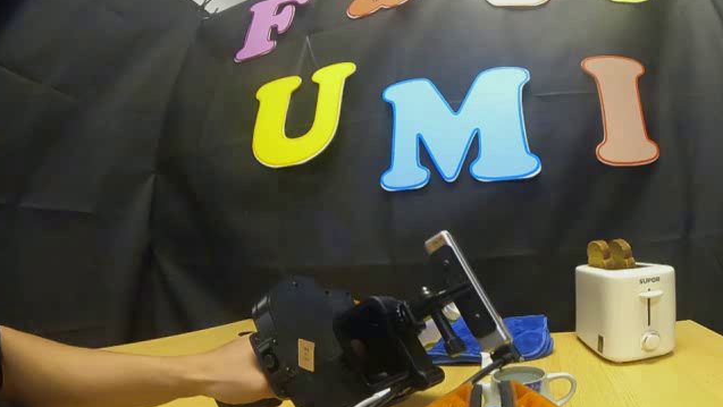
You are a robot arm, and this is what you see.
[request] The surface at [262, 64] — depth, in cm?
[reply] 110.0
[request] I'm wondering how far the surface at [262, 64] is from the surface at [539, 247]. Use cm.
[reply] 104.5
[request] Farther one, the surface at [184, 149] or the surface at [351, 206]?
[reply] surface at [184, 149]
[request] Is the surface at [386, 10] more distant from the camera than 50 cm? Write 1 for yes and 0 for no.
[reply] 1
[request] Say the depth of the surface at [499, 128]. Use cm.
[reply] 74.9
